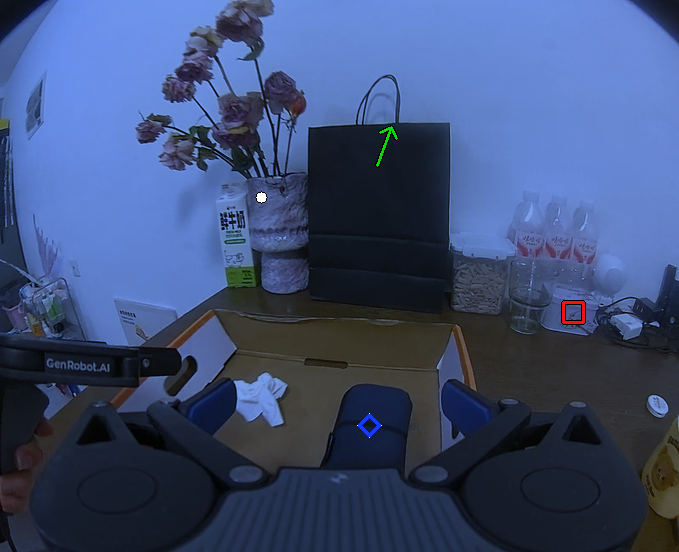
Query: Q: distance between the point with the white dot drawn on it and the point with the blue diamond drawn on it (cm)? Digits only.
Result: 45.6
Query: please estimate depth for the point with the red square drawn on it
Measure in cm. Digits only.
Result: 43.5
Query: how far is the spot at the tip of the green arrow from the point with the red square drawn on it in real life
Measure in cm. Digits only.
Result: 43.6
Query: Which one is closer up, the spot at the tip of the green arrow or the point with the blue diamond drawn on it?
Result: point with the blue diamond drawn on it
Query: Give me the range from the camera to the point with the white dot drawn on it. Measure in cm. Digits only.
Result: 55.6
